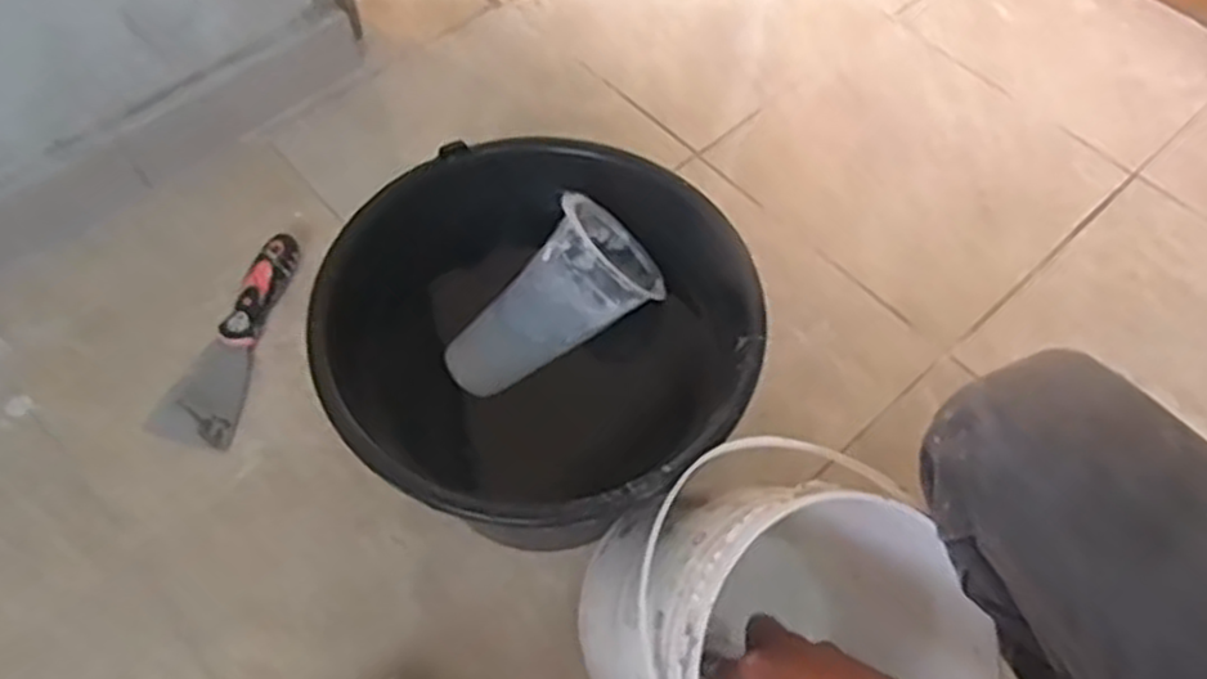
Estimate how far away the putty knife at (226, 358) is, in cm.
76.9
